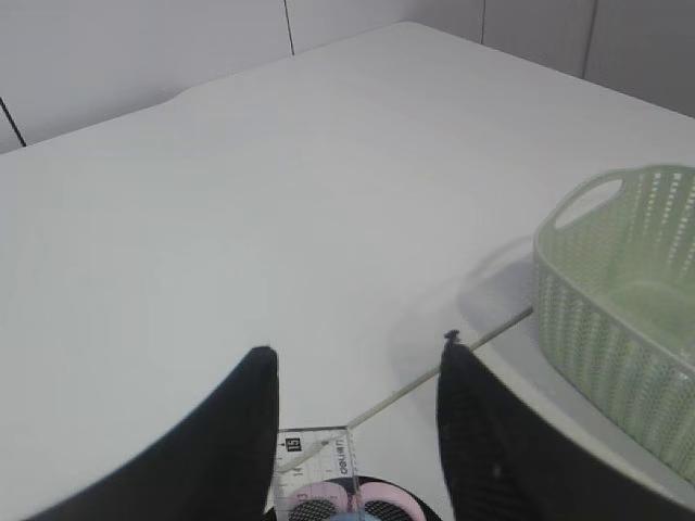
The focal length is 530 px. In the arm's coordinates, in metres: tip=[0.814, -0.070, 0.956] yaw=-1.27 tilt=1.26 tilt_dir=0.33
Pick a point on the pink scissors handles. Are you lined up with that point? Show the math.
Pink scissors handles: at (368, 504)
Where the gripper would land if lowered vertically: below the image
Error right in the image ≈ -0.002 m
Error up in the image ≈ 0.015 m
Image right, in the arm's axes = (cos(yaw), sin(yaw)) = (cos(-1.27), sin(-1.27)) = (0.296, -0.955)
Image up, in the arm's axes = (-sin(yaw), cos(yaw)) = (0.955, 0.296)
Move = error right × image right + error up × image up = -0.002 × (0.296, -0.955) + 0.015 × (0.955, 0.296) = (0.014, 0.006) m
Goal = tip + move = (0.814, -0.070) + (0.014, 0.006) = (0.828, -0.064) m
Length of the move = √(0.014² + 0.006²) = 0.015 m
Lined up (within 0.02 m)? 0.015 < 0.02, so yes
